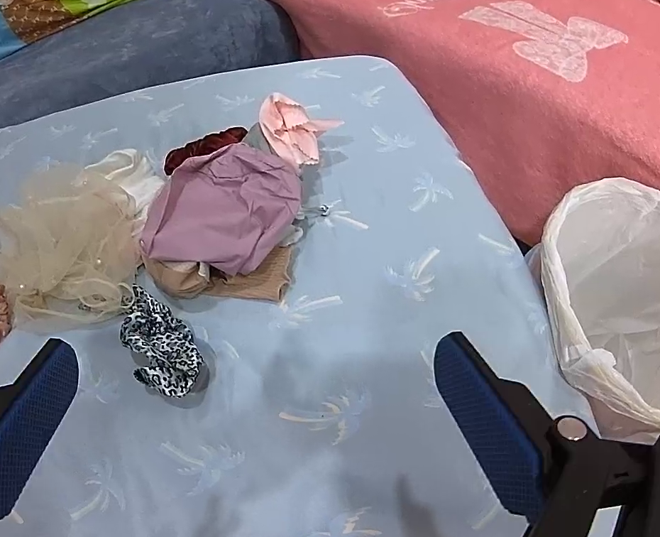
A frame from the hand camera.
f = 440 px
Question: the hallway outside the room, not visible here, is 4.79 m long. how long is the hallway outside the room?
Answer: 4.79 m

Question: What's the range from the camera to pixel column 29, row 224? [millimeters] Write numbers in words.
Answer: two hundred eighty-nine millimetres

Question: Are the camera and the blue-covered table at column 318, row 459 less than 100 millimetres apart?
Answer: nope

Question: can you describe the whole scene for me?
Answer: a pile of crumpled fabric items in mauve, beige, dark red and pale pink sits on a light blue patterned cover, with a black-and-white scrunchie next to it. two dark gripper fingers reach in from the bottom, and a bin with a white plastic liner is on the right. behind are a coral-pink covered surface and a dark blue-grey one.

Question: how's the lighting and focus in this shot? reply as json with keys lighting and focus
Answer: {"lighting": "fairly even, with soft shadows", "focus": "mostly clear, a little soft"}

Question: is pixel column 588, row 134 further away than 900 millimetres from cam
Answer: nope

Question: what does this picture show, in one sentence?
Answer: a two-fingered gripper over a light blue patterned surface with a heap of scrunchies and cloth pieces on it, beside a white-lined bin.

